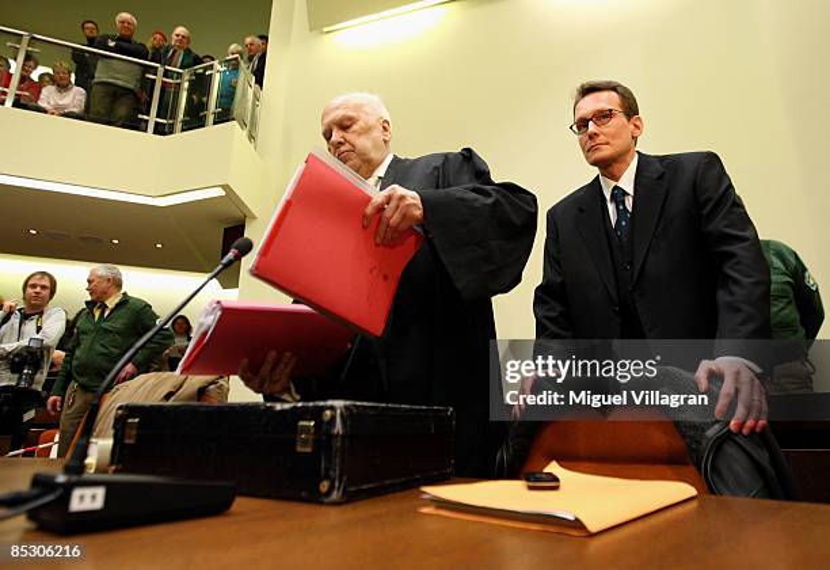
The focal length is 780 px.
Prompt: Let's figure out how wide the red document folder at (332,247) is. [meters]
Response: roughly 0.282 meters

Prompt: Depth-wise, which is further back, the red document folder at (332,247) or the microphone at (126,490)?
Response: I'd go with the red document folder.

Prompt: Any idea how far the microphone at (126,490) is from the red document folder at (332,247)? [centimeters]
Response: Straight line: 61.7 centimeters.

